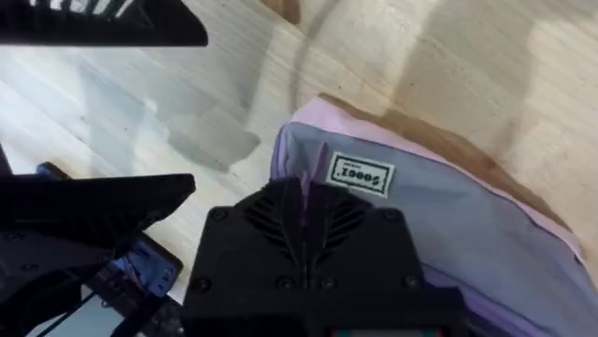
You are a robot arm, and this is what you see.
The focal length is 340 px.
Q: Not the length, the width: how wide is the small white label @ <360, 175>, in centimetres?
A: approximately 1.9 centimetres
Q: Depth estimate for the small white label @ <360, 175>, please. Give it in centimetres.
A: approximately 20.5 centimetres
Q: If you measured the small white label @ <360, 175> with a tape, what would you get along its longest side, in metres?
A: approximately 0.038 metres
